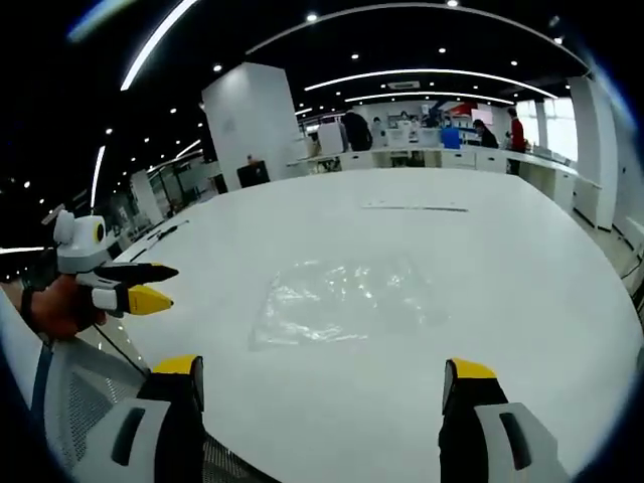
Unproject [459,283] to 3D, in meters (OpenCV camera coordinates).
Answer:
(0.195, 0.041, 0.257)

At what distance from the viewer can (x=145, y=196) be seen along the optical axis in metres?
3.956

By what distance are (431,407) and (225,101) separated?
3.038m

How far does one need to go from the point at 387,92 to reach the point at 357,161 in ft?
14.642

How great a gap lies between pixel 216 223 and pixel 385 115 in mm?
6544

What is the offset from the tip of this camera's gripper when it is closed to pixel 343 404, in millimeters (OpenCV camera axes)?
(8, 83, 33)

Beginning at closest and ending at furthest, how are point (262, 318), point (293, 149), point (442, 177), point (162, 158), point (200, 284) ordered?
point (262, 318)
point (200, 284)
point (442, 177)
point (293, 149)
point (162, 158)

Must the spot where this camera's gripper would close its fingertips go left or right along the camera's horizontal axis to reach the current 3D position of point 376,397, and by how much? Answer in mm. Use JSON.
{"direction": "right", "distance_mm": 38}

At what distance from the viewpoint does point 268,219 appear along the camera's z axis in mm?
641

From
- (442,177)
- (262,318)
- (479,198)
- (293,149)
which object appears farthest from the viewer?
(293,149)

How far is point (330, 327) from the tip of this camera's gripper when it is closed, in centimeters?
12.4

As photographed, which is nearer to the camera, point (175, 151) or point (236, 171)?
point (236, 171)

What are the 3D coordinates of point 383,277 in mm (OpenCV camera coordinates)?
(91, 34, 307)

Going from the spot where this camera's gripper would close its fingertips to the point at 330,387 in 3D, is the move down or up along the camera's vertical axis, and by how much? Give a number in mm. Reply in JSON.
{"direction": "down", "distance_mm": 75}

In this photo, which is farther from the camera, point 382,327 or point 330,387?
point 382,327

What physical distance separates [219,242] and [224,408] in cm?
49.9

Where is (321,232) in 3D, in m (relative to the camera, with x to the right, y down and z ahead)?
(-0.003, -0.049, 0.479)

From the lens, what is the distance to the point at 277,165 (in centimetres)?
247.7

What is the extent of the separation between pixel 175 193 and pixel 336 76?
16.399ft

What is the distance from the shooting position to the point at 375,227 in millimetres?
453

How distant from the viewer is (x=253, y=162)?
228.0cm

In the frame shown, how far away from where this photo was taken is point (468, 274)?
267 millimetres

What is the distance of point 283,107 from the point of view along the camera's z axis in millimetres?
2372

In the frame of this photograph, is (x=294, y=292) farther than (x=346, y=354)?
Yes

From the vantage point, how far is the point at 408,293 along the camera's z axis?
10.54 inches

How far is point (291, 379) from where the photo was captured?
0.193m

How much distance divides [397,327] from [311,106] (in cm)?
626.4
